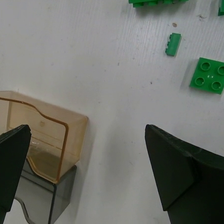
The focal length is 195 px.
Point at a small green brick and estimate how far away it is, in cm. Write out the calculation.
Location: (172, 44)
Endpoints: (169, 55), (176, 33)
Size in the image = sqrt((176 - 169)**2 + (55 - 33)**2) = 23 px
Real size ~ 2.5 cm
Distance = focal length * real size / size in the image = 195 * 2.5 / 23 = 21.2 cm
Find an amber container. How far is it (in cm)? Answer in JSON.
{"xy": [43, 132], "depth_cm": 31.4}
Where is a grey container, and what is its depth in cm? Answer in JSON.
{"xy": [40, 200], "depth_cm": 26.4}
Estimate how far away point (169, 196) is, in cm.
10.4
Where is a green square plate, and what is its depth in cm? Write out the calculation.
Location: (211, 75)
Endpoints: (206, 91), (215, 61)
Size in the image = sqrt((215 - 206)**2 + (91 - 61)**2) = 31 px
Real size ~ 3.1 cm
Distance = focal length * real size / size in the image = 195 * 3.1 / 31 = 19.5 cm
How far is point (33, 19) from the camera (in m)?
0.294
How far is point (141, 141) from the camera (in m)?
0.254
